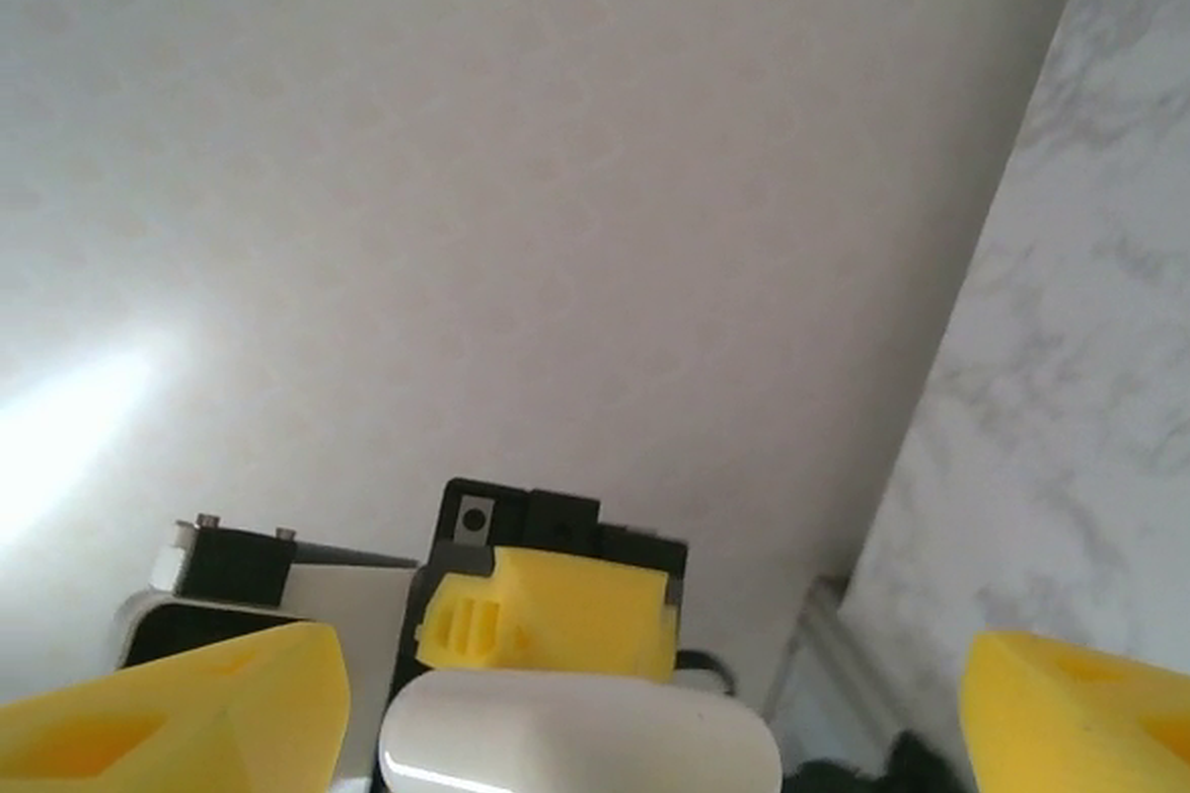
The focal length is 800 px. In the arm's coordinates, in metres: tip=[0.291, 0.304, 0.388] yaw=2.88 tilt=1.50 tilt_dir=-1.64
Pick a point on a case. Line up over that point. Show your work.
Case: at (578, 755)
Where the gripper would land: right of the image
Offset right in the image ≈ -0.021 m
Offset up in the image ≈ -0.004 m
Image right, in the arm's axes = (cos(yaw), sin(yaw)) = (cos(2.88), sin(2.88)) = (-0.966, 0.259)
Image up, in the arm's axes = (-sin(yaw), cos(yaw)) = (-0.259, -0.966)
Move = offset right × image right + offset up × image up = -0.021 × (-0.966, 0.259) + (-0.004) × (-0.259, -0.966) = (0.021, -0.002) m
Goal = tip + move = (0.291, 0.304) + (0.021, -0.002) = (0.312, 0.302) m
Length of the move = √(0.021² + (-0.002)²) = 0.021 m
Lined up already (within 0.02 m)? 0.021 ≥ 0.02, so no
